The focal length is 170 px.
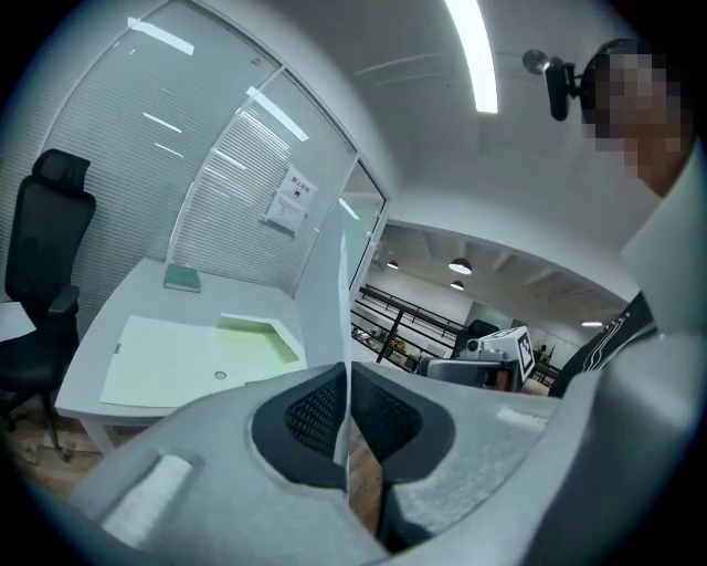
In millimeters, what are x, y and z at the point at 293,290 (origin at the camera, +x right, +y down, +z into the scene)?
(-582, 87, 1618)

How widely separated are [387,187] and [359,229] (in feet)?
2.605

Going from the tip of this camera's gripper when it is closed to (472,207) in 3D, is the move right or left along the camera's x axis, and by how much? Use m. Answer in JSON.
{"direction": "right", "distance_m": 1.675}

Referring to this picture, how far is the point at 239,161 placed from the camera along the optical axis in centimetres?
86.4

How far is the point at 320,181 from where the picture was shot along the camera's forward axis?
143.0 cm

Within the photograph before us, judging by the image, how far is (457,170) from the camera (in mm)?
2069

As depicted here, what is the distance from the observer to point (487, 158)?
1.811 m

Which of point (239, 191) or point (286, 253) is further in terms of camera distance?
point (286, 253)

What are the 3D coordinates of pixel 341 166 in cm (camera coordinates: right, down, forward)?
(-9.9, -120.6, 154.3)

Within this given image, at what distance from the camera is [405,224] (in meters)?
2.475

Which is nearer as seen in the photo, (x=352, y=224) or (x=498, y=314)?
(x=352, y=224)

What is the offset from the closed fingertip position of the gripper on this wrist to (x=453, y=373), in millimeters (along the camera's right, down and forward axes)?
(104, 48, 44)

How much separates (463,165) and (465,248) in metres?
3.340

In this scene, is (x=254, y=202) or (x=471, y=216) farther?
(x=471, y=216)

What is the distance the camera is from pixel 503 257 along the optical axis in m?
4.018

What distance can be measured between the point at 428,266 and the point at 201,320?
6113mm

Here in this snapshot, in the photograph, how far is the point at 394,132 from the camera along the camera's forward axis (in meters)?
1.922

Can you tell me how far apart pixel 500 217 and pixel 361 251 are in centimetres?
200.5

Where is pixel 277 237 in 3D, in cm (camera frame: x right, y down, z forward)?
(-61.7, -37.3, 131.0)

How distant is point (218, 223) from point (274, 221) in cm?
43.1

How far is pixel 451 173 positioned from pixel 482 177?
0.483 metres

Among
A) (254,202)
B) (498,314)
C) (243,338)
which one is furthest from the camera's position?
(498,314)

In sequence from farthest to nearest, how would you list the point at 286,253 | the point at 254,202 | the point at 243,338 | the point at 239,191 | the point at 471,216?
the point at 471,216
the point at 286,253
the point at 254,202
the point at 239,191
the point at 243,338

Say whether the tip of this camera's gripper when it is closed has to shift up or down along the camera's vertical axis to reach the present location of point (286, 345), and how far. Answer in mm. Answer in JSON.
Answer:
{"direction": "down", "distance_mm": 162}

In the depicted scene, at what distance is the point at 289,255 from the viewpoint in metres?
1.462

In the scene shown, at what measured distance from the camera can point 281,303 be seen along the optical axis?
3.502ft

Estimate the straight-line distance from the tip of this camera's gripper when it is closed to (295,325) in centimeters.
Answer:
79.9
